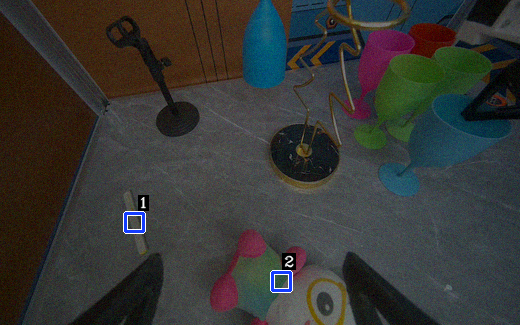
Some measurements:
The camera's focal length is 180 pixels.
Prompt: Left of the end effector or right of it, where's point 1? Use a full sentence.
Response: Point 1 is positioned to the gripper's left.

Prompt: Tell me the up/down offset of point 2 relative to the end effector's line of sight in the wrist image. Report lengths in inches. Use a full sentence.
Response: Aligning the fingers with point 2, as seen in the wrist camera, takes a vertical move of 6.2 inches down.

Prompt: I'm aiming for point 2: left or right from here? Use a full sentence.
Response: Compared with the jaws, point 2 is off to the right.

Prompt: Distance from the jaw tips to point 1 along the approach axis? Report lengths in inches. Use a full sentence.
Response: For the fingertips to be even with point 1, the arm must advance 7.9 inches.

